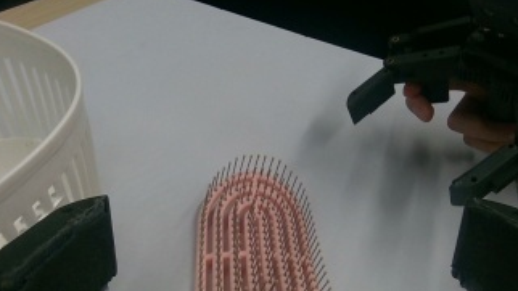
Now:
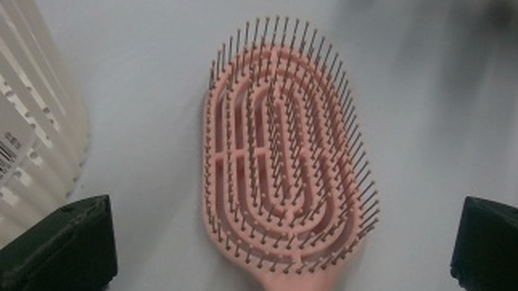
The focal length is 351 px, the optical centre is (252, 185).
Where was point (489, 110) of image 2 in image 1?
[415, 227]
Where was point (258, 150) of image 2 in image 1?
[241, 253]
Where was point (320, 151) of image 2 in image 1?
[289, 256]
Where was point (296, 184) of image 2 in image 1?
[270, 281]
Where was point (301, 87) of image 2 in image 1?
[275, 206]
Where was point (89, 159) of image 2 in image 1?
hidden
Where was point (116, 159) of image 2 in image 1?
[125, 256]
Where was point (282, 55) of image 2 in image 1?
[261, 181]
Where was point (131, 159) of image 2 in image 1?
[137, 256]
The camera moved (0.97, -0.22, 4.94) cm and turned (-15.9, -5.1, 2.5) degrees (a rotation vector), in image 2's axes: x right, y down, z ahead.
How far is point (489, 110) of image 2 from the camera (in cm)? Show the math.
In image 1: (415, 227)
Lens distortion: small
Corrected for the turn = (415, 227) rotated by (15.9, 5.1, -2.5) degrees = (456, 120)
Shift in x = 456 - 489 = -33 px
Pixels from centre = 456 - 252 = 204 px
Depth = (focal length × move right - pixels from centre × move ahead) / shift = (351 × 0.97 - 204 × 4.94) / (-33) = (340.47 - 1007.76) / (-33) = -667.29 / (-33) = 20.2 cm
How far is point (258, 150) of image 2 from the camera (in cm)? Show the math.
In image 1: (241, 253)
Lens distortion: small
Corrected for the turn = (241, 253) rotated by (15.9, 5.1, -2.5) degrees = (273, 154)
Shift in x = 273 - 258 = 15 px
Pixels from centre = 273 - 252 = 21 px
Depth = (focal length × move right - pixels from centre × move ahead) / shift = (351 × 0.97 - 21 × 4.94) / 15 = (340.47 - 103.74) / 15 = 236.73 / 15 = 15.8 cm
